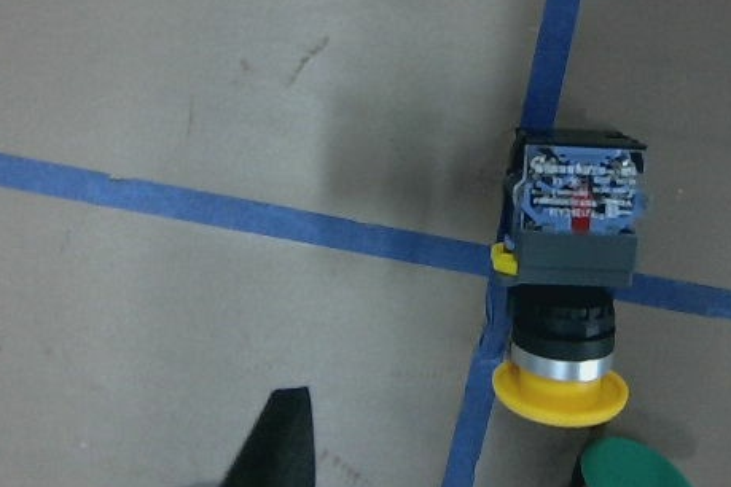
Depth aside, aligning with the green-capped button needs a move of 1.3 inches right and 2.0 inches down.
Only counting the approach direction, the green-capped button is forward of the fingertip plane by 2.1 inches.
